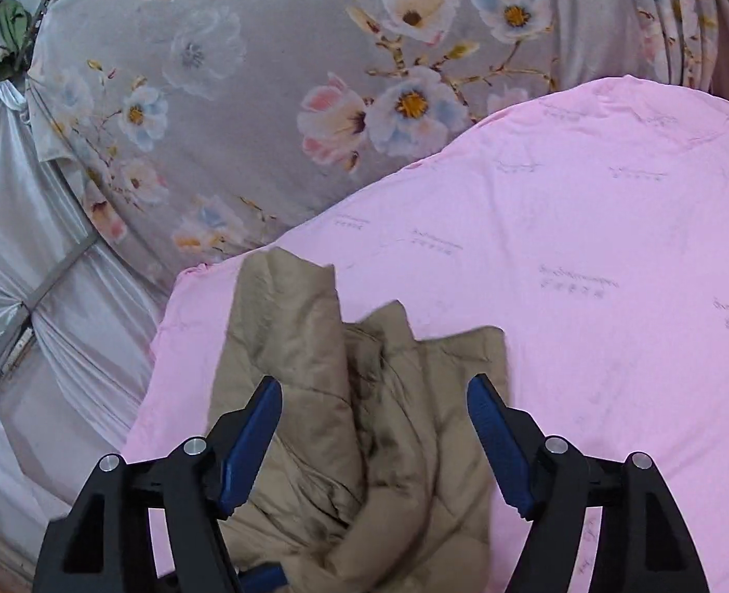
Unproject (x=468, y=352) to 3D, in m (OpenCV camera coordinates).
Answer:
(0.085, 0.046, 0.252)

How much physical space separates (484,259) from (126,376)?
90.9cm

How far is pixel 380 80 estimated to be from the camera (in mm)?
537

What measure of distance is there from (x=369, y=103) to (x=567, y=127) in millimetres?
403

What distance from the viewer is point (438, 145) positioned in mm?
658

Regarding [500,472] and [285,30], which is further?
[285,30]

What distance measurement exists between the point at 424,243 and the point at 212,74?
0.555 m

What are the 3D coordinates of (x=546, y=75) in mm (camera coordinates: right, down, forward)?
(378, -467, 476)

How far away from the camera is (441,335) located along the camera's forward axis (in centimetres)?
34.7

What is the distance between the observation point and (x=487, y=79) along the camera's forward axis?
1.694ft

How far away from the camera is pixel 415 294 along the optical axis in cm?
42.3

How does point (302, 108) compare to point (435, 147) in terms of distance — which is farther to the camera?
point (435, 147)

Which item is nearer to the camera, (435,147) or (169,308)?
(435,147)

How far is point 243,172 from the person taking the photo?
0.697m

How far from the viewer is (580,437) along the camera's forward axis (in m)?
0.187

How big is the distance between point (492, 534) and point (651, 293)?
10.07 inches

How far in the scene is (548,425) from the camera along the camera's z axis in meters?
0.210
